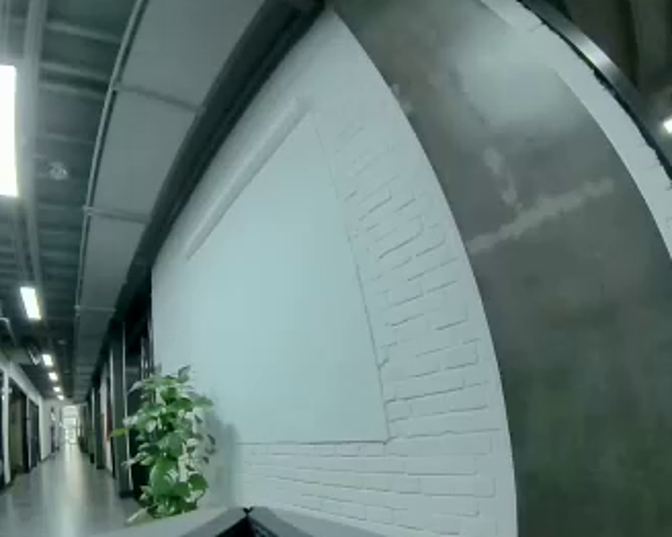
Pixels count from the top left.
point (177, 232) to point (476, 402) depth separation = 211 cm
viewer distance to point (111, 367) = 373 cm
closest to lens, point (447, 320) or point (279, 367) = point (447, 320)
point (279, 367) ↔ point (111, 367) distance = 399 cm
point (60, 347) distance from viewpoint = 401 cm
